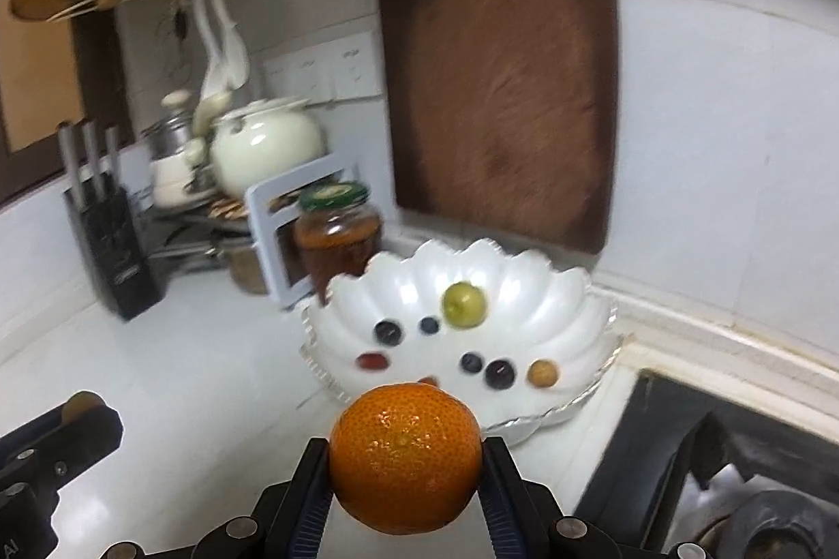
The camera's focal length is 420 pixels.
Q1. Trimming the picture strip by strip from its bottom, does the yellow-green fruit at 463,306 survive longer than the orange at 405,457?
A1. Yes.

Q2. If the screen darkens row by row starting at the bottom, which of the orange at 405,457 or the yellow-green fruit at 463,306 goes dark first?
A2. The orange.

